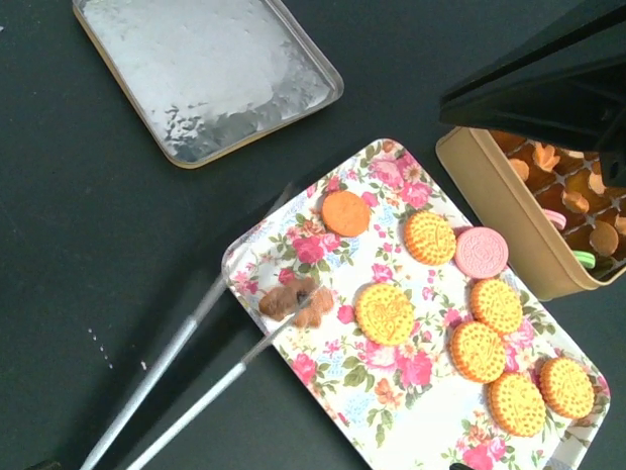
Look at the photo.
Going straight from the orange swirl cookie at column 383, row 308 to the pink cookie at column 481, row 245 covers 12 cm.
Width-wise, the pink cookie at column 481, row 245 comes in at 4 cm.
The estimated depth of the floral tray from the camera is 32 cm.
